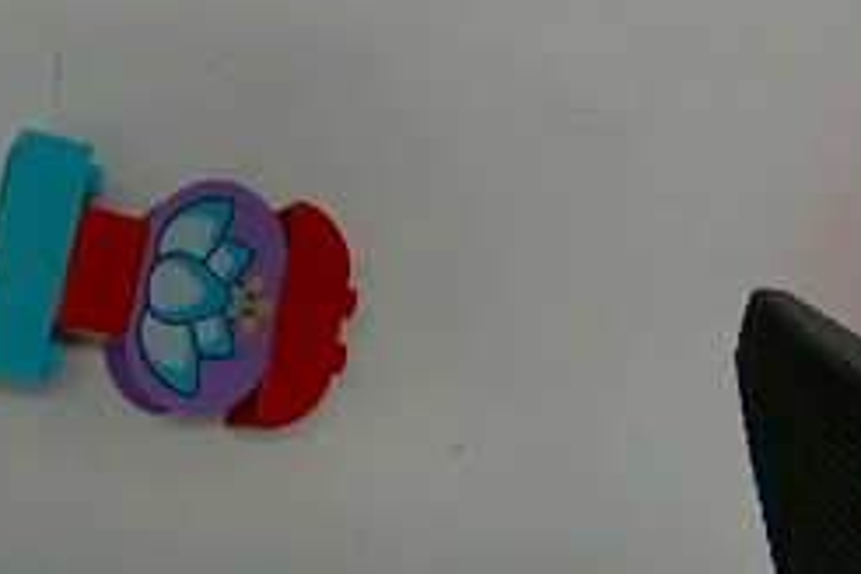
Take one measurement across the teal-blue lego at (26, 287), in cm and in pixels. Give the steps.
True size ≈ 6.2 cm
Edges: (6, 378), (59, 139)
Apparent size = √((59 − 6)² + (378 − 139)²) = 245 px
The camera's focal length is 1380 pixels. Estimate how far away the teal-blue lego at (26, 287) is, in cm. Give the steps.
Distance = focal length × true size ÷ apparent size = 1380 × 6.2 ÷ 245 = 34.9 cm
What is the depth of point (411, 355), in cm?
41.8
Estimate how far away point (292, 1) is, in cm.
42.6
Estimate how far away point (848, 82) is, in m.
0.51
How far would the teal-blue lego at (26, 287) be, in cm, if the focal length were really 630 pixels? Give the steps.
Distance = focal length × true size ÷ apparent size = 630 × 6.2 ÷ 245 = 15.9 cm
